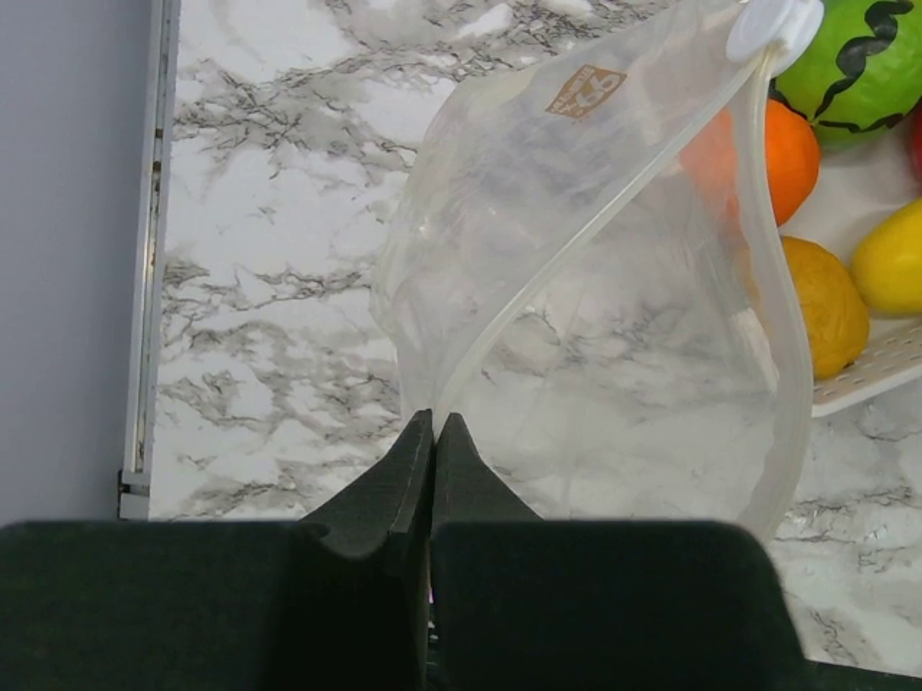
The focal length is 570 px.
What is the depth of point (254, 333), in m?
0.428
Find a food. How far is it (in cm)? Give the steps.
Location: (837, 317)
Opposite edges: (817, 244), (846, 366)
Span in pixels = sqrt((846 - 817)**2 + (366 - 244)**2) = 125 px
Physical span ~ 6.9 cm
Distance from the camera = focal length * physical span / span in pixels = 570 * 6.9 / 125 = 31.5 cm
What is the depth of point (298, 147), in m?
0.421
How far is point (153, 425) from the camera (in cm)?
44.7
